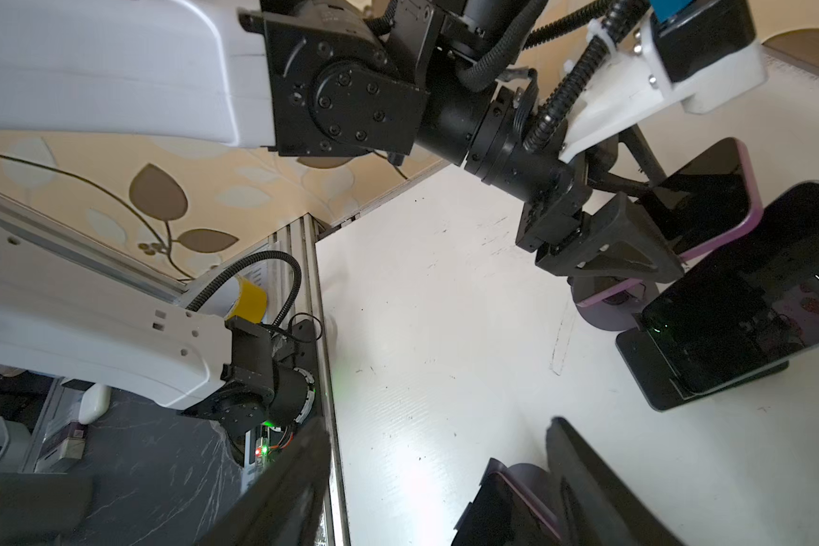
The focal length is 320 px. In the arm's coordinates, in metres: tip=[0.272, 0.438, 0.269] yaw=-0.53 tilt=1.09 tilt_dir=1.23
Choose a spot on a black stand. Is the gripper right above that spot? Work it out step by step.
Black stand: pixel (649, 379)
Going straight down, the gripper lands at: (527, 471)
Error right in the picture ≈ 0.120 m
Error up in the picture ≈ 0.066 m
Picture right, in the arm's axes = (cos(yaw), sin(yaw)) = (cos(-0.53), sin(-0.53)) = (0.863, -0.506)
Picture up, in the arm's axes = (-sin(yaw), cos(yaw)) = (0.506, 0.863)
Move = error right × picture right + error up × picture up = 0.120 × (0.863, -0.506) + 0.066 × (0.506, 0.863) = (0.137, -0.004) m
Target = tip + move = (0.272, 0.438) + (0.137, -0.004) = (0.409, 0.434) m
Length of the move = √(0.137² + (-0.004)²) = 0.137 m
Lined up (within 0.02 m)? 0.137 ≥ 0.02, so no
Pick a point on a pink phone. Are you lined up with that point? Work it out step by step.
Pink phone: pixel (706, 209)
Going straight down, the gripper lands at: (527, 471)
Error right in the picture ≈ 0.147 m
Error up in the picture ≈ 0.125 m
Picture right, in the arm's axes = (cos(yaw), sin(yaw)) = (cos(-0.53), sin(-0.53)) = (0.863, -0.506)
Picture up, in the arm's axes = (-sin(yaw), cos(yaw)) = (0.506, 0.863)
Move = error right × picture right + error up × picture up = 0.147 × (0.863, -0.506) + 0.125 × (0.506, 0.863) = (0.190, 0.033) m
Target = tip + move = (0.272, 0.438) + (0.190, 0.033) = (0.462, 0.471) m
Length of the move = √(0.190² + 0.033²) = 0.193 m
Lined up (within 0.02 m)? 0.193 ≥ 0.02, so no
